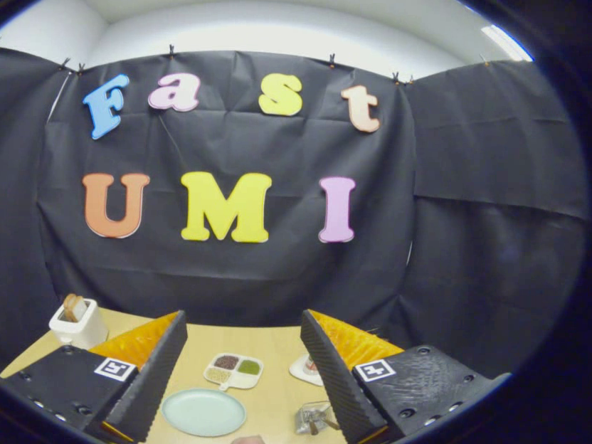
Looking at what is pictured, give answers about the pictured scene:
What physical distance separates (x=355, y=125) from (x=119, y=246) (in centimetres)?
119.6

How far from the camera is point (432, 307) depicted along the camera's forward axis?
83.9 centimetres

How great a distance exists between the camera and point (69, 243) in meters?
0.606

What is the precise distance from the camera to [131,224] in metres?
0.720

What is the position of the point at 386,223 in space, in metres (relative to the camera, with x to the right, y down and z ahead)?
(0.422, 0.008, 1.011)

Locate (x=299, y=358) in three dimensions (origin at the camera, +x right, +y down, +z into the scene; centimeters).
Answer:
(3.6, 50.9, 62.0)

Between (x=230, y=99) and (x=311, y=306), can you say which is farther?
(x=311, y=306)

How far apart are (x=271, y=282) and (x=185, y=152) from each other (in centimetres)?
68.4

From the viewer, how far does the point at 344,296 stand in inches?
39.57

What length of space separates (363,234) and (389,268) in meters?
0.249

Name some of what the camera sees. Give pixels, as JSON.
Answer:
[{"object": "desk", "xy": [275, 403]}]

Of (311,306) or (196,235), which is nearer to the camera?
(196,235)

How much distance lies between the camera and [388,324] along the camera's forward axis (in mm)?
1061

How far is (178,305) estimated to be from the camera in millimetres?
806

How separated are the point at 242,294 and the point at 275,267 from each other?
0.608 feet

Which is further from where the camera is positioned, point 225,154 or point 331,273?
point 331,273

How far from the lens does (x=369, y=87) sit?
0.966m

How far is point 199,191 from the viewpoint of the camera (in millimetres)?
800
